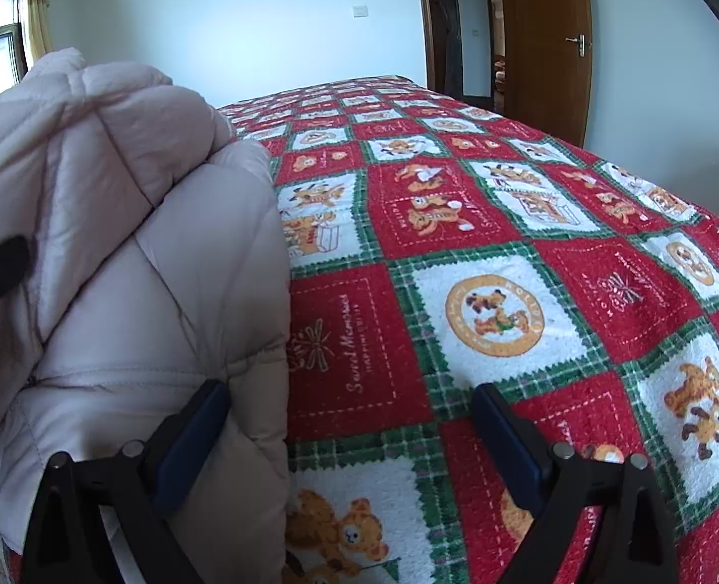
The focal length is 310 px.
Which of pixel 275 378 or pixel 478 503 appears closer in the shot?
pixel 478 503

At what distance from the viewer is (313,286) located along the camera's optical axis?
0.574 feet

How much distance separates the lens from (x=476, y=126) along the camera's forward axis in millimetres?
388

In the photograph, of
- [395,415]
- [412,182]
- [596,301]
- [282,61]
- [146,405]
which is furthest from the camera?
[282,61]

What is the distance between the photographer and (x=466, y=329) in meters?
0.141

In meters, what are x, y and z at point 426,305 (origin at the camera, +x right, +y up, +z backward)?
(0.034, -0.007, -0.154)

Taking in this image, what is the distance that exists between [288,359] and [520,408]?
0.348ft

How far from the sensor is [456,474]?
0.095 meters

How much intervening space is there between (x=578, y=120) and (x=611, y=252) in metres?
2.044

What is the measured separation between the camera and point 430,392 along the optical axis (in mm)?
121

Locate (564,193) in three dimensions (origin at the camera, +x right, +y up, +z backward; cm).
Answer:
(19.0, 9.1, -22.9)

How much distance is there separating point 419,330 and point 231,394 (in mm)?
89

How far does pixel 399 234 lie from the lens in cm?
20.1

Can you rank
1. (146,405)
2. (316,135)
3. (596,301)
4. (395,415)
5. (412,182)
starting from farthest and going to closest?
(316,135) > (412,182) > (596,301) > (395,415) > (146,405)

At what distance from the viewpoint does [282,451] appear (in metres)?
0.102

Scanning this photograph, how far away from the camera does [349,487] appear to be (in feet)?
0.316

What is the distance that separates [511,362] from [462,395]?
0.093 feet

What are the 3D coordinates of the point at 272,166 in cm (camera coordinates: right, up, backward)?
(-10.2, 15.0, -33.5)

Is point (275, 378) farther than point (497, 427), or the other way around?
point (275, 378)

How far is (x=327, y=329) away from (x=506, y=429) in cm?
9.7

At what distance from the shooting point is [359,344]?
143mm

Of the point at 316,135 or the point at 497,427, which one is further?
the point at 316,135

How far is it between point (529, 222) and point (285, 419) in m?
0.202
